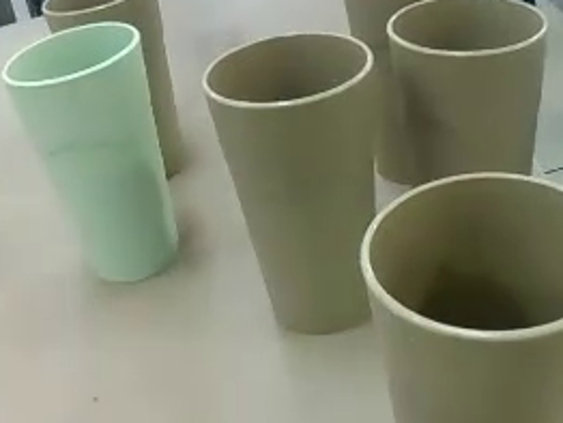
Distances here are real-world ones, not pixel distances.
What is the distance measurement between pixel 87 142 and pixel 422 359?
29.0 cm

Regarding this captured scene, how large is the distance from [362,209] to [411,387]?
173 mm

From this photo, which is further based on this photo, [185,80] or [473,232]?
[185,80]

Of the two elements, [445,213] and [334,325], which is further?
[334,325]

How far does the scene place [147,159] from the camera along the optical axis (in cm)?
49.1

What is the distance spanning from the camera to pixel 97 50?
504mm

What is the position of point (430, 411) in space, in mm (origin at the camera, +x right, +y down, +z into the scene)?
(51, 68, 254)

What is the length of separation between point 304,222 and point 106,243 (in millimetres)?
169

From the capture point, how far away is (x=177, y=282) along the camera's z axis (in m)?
0.523

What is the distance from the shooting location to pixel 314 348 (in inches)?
17.66

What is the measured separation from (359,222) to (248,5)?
0.605m

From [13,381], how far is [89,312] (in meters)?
0.072

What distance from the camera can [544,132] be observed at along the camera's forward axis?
7.480ft

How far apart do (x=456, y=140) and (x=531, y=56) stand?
6.2 centimetres

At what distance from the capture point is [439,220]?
0.946 ft

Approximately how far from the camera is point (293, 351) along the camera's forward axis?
17.70 inches

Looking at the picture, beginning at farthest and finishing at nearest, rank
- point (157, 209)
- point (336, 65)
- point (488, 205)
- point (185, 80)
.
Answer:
point (185, 80), point (157, 209), point (336, 65), point (488, 205)

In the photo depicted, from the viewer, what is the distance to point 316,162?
378 millimetres

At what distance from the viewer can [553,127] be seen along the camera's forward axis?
230.1cm

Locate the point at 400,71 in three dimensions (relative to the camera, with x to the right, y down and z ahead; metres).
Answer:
(0.063, -0.076, 0.406)

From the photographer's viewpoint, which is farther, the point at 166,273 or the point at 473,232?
the point at 166,273

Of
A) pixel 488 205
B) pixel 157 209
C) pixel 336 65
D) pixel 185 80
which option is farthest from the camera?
pixel 185 80

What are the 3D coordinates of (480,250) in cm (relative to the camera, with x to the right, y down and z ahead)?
(7.8, 1.5, 29.5)
